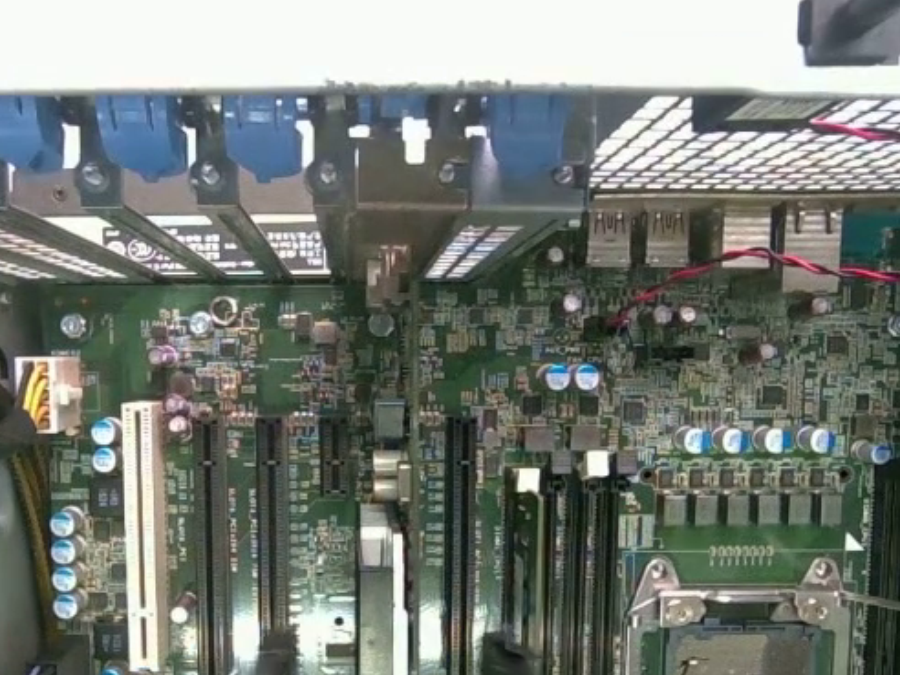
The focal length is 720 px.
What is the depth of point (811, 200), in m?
0.199
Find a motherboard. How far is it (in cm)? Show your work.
Location: (621, 480)
Edges: (56, 561), (873, 534)
Apparent span = √((873 - 56)² + (561 - 534)²) = 817 px
Real span ≈ 27.2 cm
Depth = focal length · real span / apparent span = 720 · 27.2 / 817 = 24.0 cm
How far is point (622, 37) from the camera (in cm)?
8.3
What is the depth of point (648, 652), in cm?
24.1
